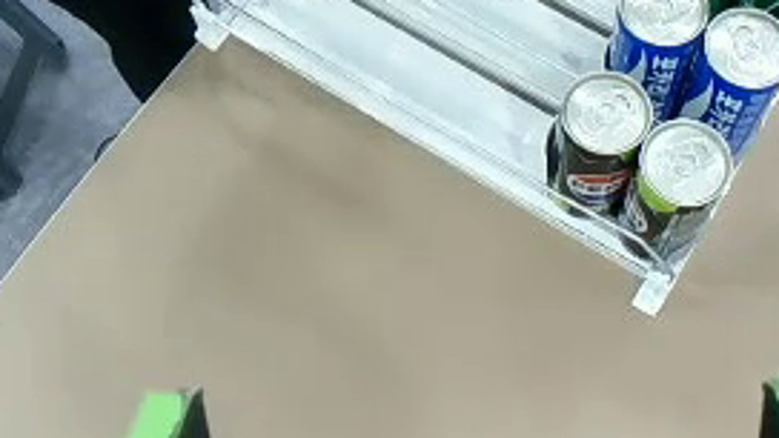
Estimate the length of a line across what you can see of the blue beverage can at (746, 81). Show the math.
Physical size ≈ 4.8 cm
Edge pixels: (701, 59), (775, 96)
Apparent size = sqrt((775 - 701)^2 + (96 - 59)^2) = 83 px
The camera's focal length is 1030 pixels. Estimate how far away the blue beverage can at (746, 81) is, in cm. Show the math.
Depth = focal length * physical size / apparent size = 1030 * 4.8 / 83 = 59.6 cm
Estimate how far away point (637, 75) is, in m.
0.607
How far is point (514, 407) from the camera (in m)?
0.619
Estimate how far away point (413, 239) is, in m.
0.667
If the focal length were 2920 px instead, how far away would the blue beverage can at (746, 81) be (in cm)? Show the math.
Depth = focal length * physical size / apparent size = 2920 * 4.8 / 83 = 168.9 cm
